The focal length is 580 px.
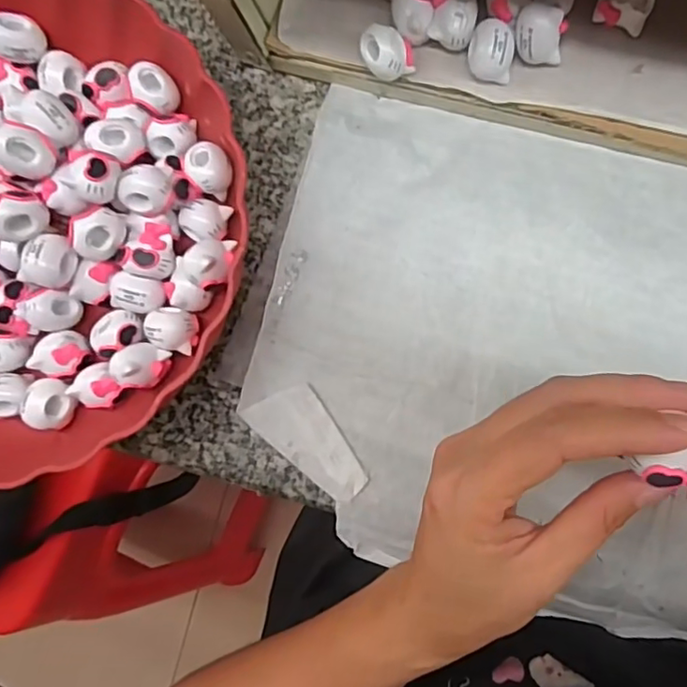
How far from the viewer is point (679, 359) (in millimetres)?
255

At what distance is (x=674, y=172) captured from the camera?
26.9 centimetres

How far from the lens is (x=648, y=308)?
0.858 ft

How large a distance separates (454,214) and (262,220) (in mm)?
102

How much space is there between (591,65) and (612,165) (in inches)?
1.89

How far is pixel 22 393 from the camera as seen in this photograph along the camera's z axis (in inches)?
12.66

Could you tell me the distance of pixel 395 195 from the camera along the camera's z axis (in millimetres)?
302

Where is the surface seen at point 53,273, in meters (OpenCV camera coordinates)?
(-0.134, -0.032, 0.308)

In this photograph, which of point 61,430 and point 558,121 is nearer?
point 558,121

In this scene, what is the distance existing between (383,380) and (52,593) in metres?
0.520

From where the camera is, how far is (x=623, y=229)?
0.268 metres

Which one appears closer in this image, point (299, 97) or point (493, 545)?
point (493, 545)

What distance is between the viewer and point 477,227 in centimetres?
28.9

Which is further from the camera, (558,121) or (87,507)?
(87,507)

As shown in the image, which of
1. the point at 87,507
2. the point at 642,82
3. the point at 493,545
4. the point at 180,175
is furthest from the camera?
the point at 87,507

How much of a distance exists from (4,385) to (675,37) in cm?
37.4

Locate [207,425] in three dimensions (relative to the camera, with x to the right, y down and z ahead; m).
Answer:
(-0.067, 0.044, 0.316)

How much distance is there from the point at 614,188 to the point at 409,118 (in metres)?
0.112

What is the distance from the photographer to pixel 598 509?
0.168 m

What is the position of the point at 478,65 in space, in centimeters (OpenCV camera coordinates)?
(6.6, -13.2, 27.4)

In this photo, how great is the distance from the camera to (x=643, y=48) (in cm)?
26.8

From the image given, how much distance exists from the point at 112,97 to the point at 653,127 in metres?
0.274

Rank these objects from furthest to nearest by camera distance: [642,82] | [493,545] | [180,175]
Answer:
[180,175] → [642,82] → [493,545]
